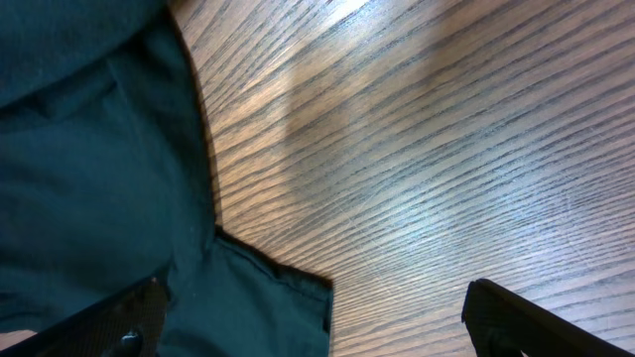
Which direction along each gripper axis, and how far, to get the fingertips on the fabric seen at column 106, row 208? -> left by 0.134 meters / down by 0.032 meters / forward by 0.105 meters
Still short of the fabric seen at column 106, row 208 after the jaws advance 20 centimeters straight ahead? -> no
